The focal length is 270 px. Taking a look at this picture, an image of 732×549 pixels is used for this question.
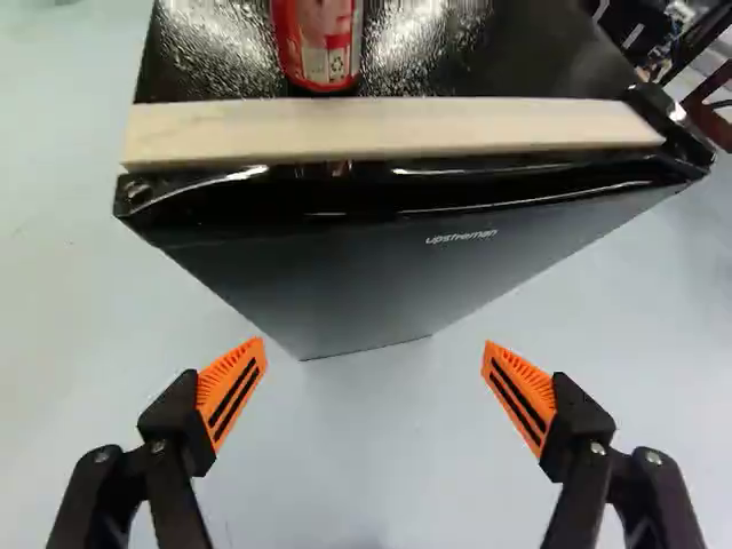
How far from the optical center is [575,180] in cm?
23.4

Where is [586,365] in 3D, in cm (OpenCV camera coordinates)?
(79.6, 30.5, 104.1)

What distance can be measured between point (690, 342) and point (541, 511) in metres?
1.009

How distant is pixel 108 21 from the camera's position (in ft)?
4.442

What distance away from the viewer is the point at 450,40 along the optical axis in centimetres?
25.5

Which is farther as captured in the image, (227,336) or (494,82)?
(227,336)

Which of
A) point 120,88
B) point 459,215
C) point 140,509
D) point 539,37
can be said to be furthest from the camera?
point 120,88

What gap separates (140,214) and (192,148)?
0.181 ft

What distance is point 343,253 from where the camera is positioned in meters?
0.252

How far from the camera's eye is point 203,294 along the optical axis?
0.924 metres

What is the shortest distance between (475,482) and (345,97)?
1.036 m

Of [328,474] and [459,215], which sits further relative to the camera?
[328,474]

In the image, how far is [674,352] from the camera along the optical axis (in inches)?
44.14

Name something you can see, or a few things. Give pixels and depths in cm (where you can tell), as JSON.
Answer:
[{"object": "pale wooden strip", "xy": [390, 128], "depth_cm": 20.0}, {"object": "closed black fridge", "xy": [343, 275]}, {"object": "red can", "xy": [325, 52]}]

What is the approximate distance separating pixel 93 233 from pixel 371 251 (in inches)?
47.79

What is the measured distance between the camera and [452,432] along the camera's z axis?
0.885 meters

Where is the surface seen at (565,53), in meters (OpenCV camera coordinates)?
(0.194, -0.241, 0.277)

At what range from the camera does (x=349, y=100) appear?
0.206 m
